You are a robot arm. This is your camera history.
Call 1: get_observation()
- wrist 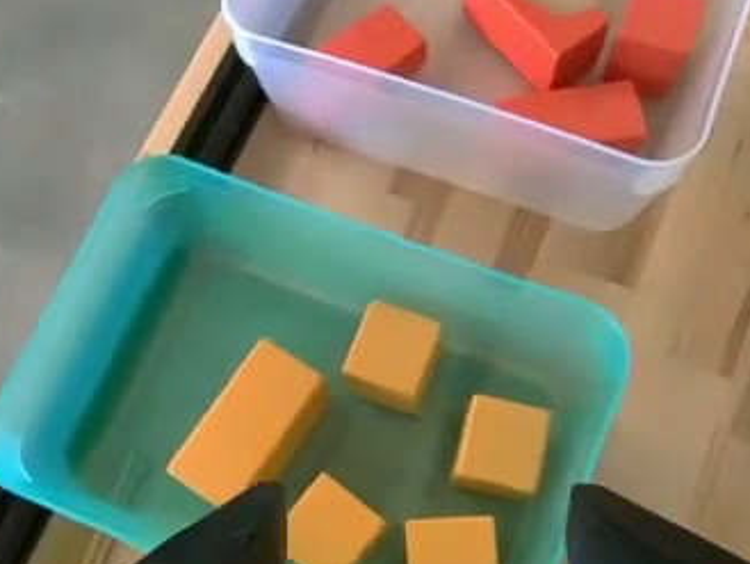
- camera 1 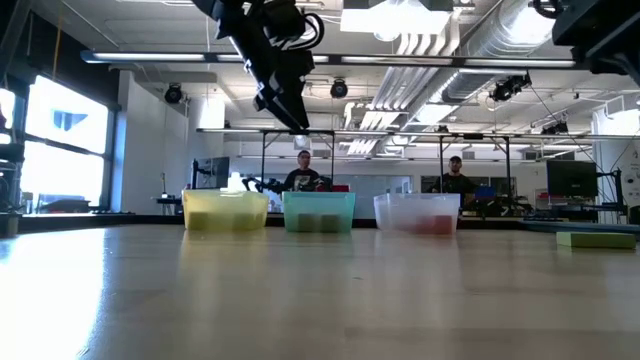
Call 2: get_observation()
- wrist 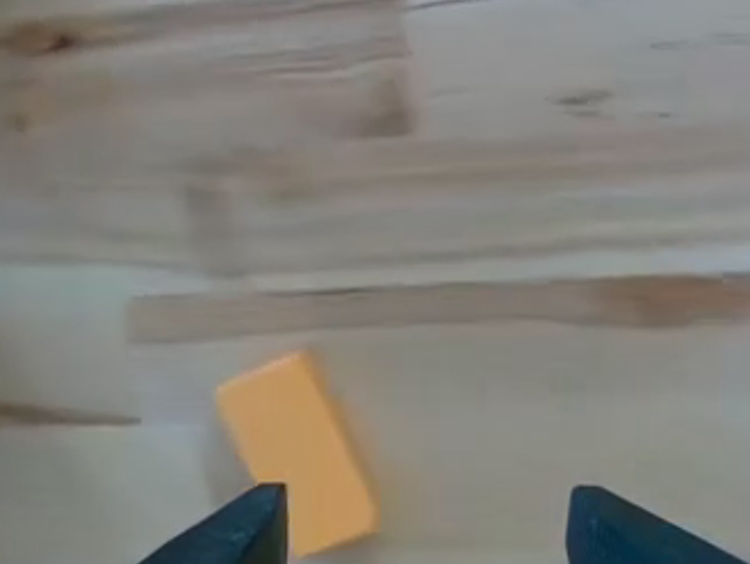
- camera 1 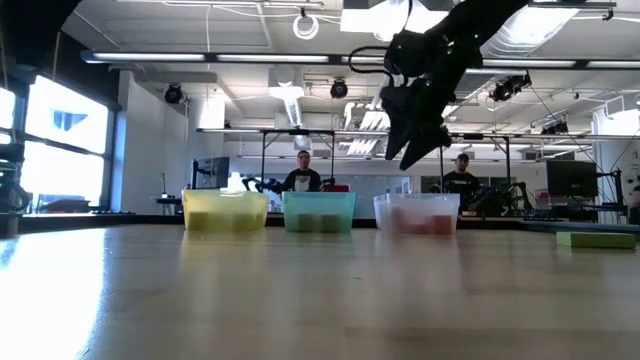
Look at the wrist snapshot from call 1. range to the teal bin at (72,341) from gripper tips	0.194 m
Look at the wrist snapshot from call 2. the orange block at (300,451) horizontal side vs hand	left
